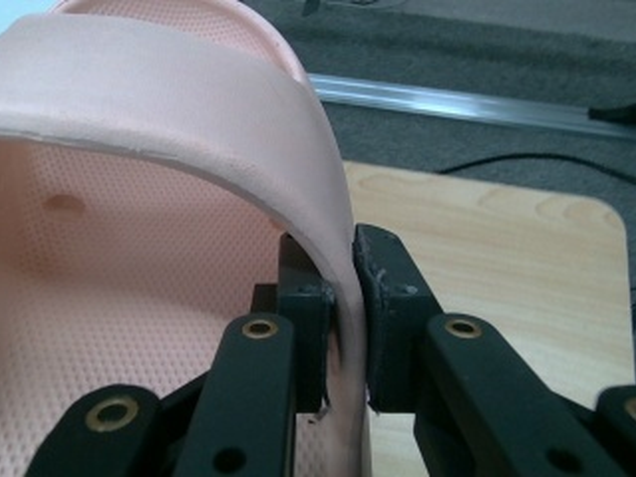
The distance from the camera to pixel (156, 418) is 5.6 centimeters.
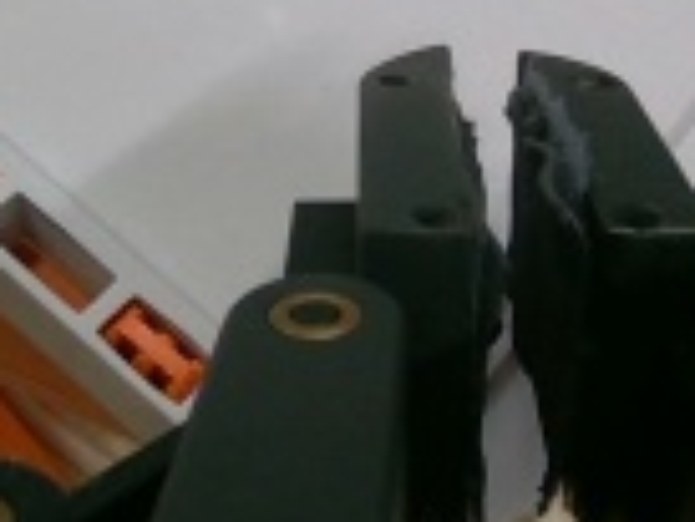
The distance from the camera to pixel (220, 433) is 6.2 centimeters.
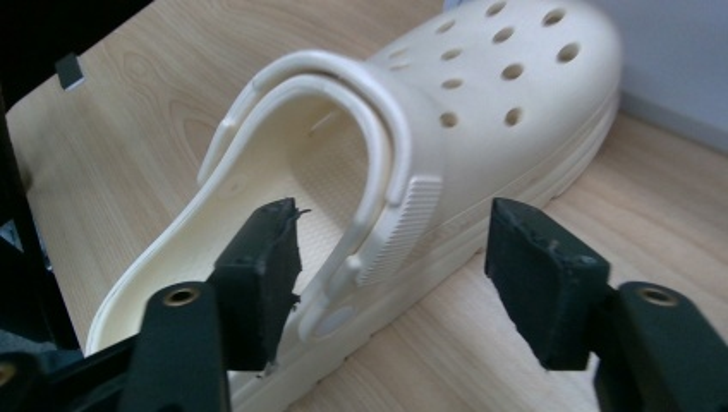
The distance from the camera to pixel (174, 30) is 33.0 centimeters.
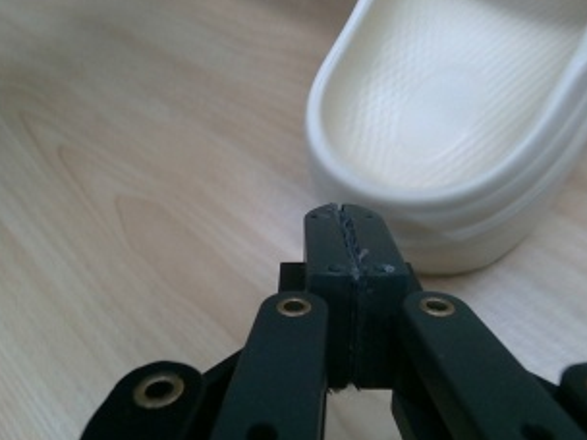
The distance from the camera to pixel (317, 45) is 22.2 centimeters.
